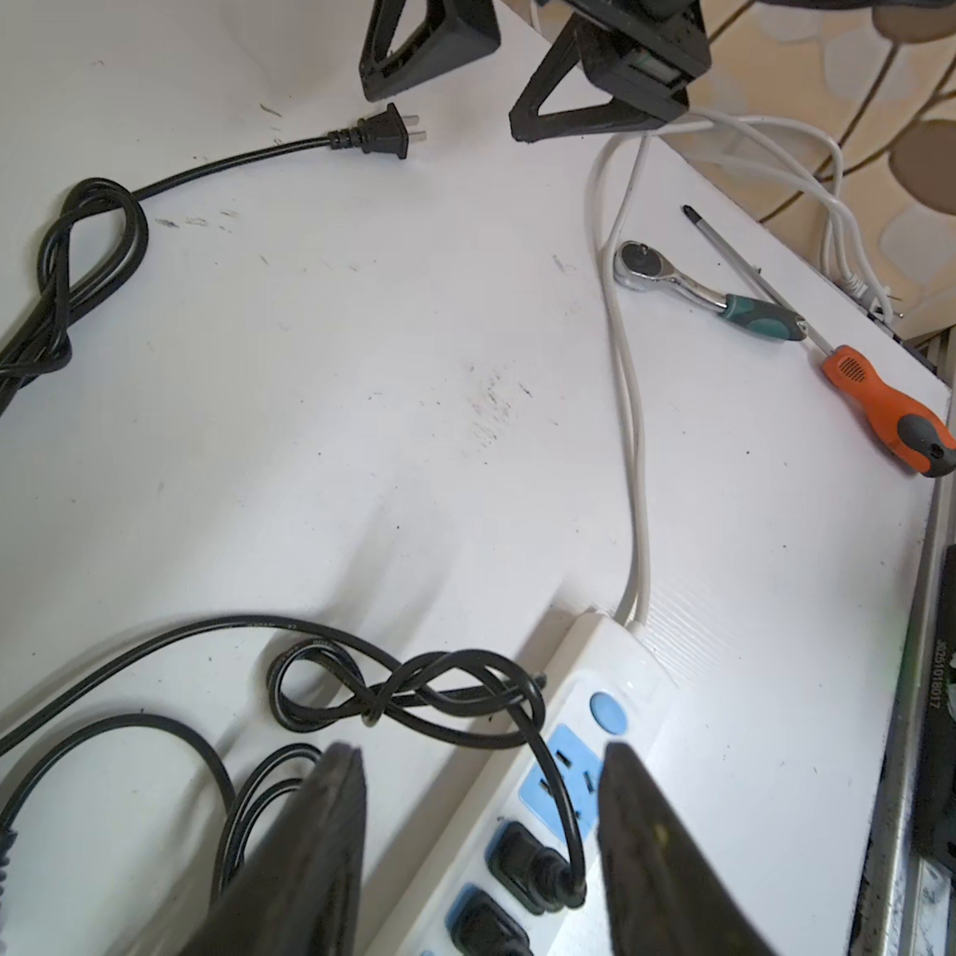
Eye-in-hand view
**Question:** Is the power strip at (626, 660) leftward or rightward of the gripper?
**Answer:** right

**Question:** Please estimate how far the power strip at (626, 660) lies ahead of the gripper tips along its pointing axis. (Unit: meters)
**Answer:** 0.128 meters

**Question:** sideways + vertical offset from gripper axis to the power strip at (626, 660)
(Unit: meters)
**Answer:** 0.068 meters to the right and 0.108 meters down

